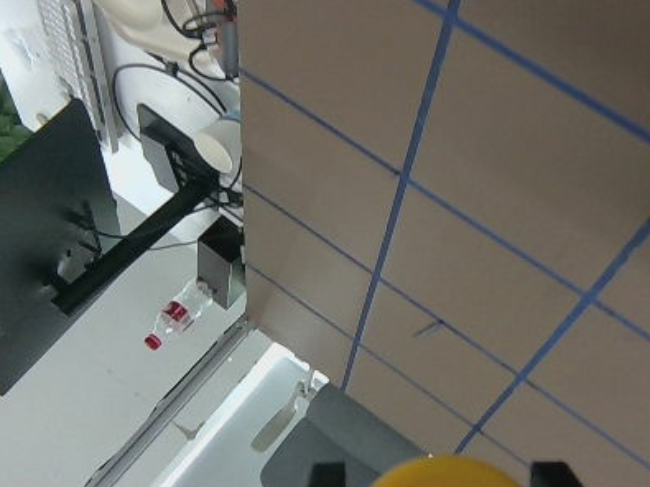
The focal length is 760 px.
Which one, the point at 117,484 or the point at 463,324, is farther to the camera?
the point at 117,484

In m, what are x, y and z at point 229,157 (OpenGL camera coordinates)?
(-0.133, 0.121, -1.081)

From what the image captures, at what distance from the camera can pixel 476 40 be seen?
0.643 meters

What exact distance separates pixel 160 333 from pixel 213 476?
3.466 feet

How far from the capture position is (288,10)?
0.760 metres

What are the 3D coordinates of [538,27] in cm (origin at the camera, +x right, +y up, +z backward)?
(16.9, 17.2, -59.4)

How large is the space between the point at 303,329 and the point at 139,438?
1.106 feet

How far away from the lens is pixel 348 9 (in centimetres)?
70.7

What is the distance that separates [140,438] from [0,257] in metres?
0.418

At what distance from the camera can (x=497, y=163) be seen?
73.8cm

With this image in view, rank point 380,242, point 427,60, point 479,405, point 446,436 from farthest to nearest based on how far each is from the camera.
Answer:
point 446,436
point 479,405
point 380,242
point 427,60

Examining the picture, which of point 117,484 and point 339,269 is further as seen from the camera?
point 117,484

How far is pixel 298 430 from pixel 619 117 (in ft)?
5.592

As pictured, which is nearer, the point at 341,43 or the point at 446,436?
the point at 341,43

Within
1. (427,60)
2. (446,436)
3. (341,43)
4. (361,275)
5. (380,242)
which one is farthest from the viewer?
(446,436)

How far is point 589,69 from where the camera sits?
592 mm

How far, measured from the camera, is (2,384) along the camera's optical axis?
130.6cm

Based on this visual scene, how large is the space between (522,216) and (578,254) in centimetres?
6.8

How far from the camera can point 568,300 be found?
823mm

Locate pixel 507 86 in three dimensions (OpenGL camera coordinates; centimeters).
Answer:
(15.9, 13.7, -65.7)

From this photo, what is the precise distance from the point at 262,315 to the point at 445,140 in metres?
0.739

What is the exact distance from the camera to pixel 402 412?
4.419 feet

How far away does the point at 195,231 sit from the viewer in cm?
145.3
